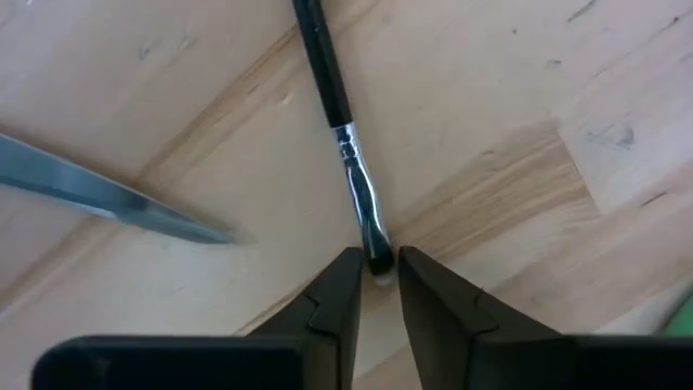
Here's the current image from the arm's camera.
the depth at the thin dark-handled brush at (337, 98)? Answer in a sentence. The thin dark-handled brush at (337, 98) lies at roughly 8.5 centimeters from the camera.
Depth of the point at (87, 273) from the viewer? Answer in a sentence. Along the camera's viewing axis, the point at (87, 273) is 10.2 centimeters out.
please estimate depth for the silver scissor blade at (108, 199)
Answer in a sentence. From the viewpoint of this photo, the silver scissor blade at (108, 199) is 8.9 centimeters away.
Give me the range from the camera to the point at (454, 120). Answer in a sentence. The point at (454, 120) is at a depth of 9.4 centimeters.
